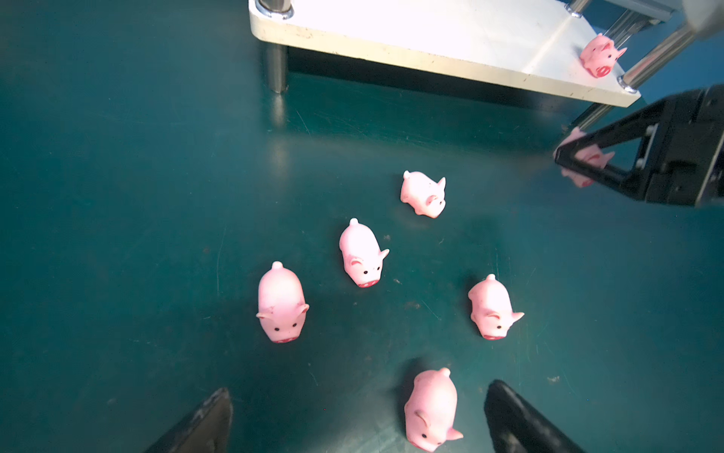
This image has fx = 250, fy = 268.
How far in front of the tool tip does the pink pig seen at [431, 406] sit along the gripper's pointing direction, ignoring sideways offset? -> about 4.4 cm
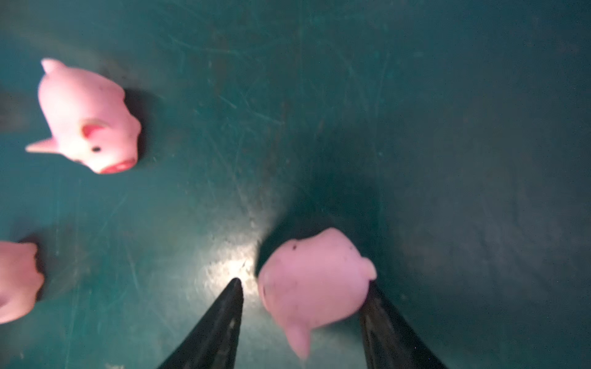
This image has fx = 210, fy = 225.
How far in front of the tool tip does the pink pig seen at [95, 128] sit along the gripper's pointing direction, ignoring sideways offset? -> about 2.8 cm
